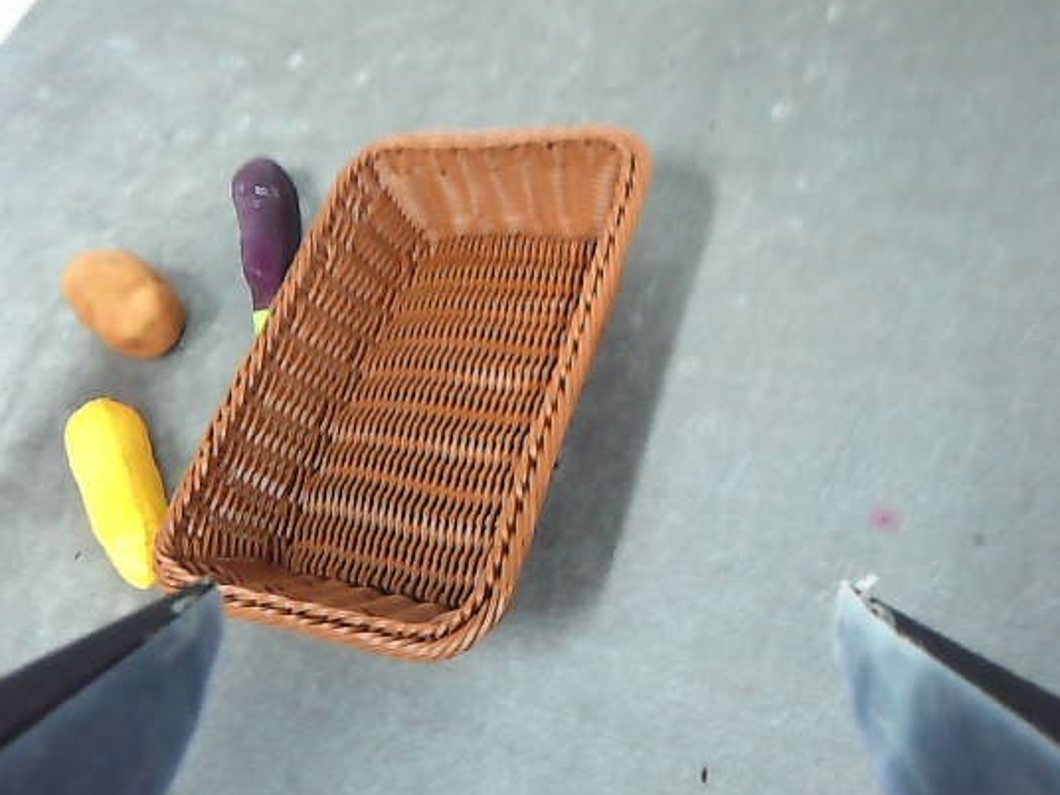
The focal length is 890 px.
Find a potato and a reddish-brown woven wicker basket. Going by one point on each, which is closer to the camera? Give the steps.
Potato: pixel (131, 307), depth: about 55.1 cm
Reddish-brown woven wicker basket: pixel (360, 493), depth: about 46.2 cm
Compare the depths: 46.2 < 55.1
Closer: reddish-brown woven wicker basket
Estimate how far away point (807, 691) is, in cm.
36.4
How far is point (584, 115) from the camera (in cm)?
56.9
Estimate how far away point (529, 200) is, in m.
0.508
